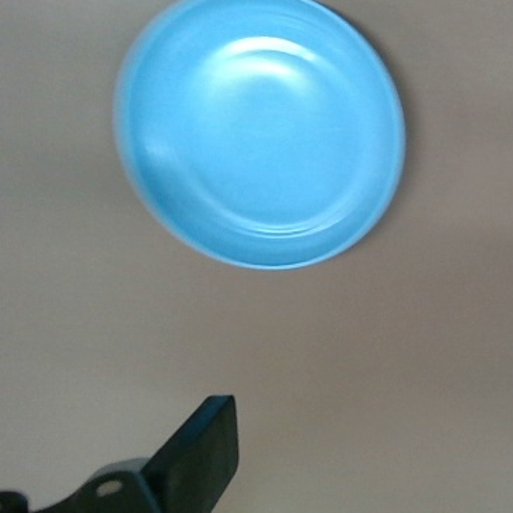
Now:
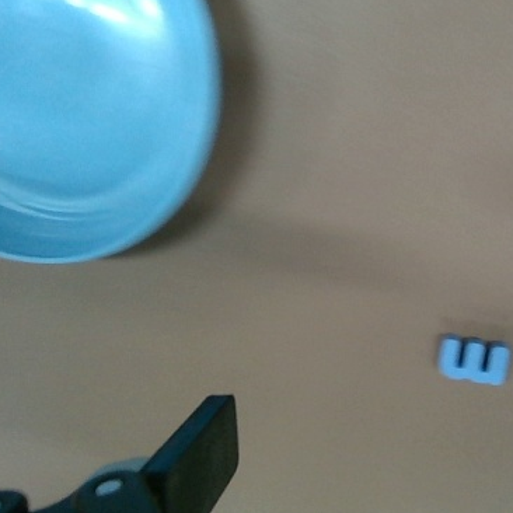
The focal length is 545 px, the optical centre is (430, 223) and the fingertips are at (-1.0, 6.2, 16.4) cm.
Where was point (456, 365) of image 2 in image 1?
out of view
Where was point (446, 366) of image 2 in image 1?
out of view
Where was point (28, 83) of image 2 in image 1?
[253, 145]
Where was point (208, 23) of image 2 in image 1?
[398, 100]
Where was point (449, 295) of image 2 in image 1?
out of view
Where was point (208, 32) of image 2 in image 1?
[397, 103]
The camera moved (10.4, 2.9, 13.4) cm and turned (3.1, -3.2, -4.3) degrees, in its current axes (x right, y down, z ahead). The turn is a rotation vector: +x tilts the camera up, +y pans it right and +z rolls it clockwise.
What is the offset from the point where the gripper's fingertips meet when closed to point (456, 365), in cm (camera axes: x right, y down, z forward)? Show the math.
Same point in image 1: out of view, so can't triangulate
Depth ≈ 30.6 cm
Right of the camera = (x − centre x) × depth / focal length = (456 − 430) × 30.6 / 545 = 1.5 cm
Down from the camera = (y − centre y) × depth / focal length = (365 − 223) × 30.6 / 545 = 8.0 cm
Offset = (right, down, depth) − fingertips = (1.5, 8.0, 30.6) − (-1.0, 6.2, 16.4) = (2.5, 1.8, 14.2) cm
Between the fingers? no
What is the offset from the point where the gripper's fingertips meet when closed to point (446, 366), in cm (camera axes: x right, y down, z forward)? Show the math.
Same point in image 1: out of view, so can't triangulate
Depth ≈ 30.5 cm
Right of the camera = (x − centre x) × depth / focal length = (446 − 430) × 30.5 / 545 = 0.9 cm
Down from the camera = (y − centre y) × depth / focal length = (366 − 223) × 30.5 / 545 = 8.0 cm
Offset = (right, down, depth) − fingertips = (0.9, 8.0, 30.5) − (-1.0, 6.2, 16.4) = (1.9, 1.8, 14.1) cm
Between the fingers? no
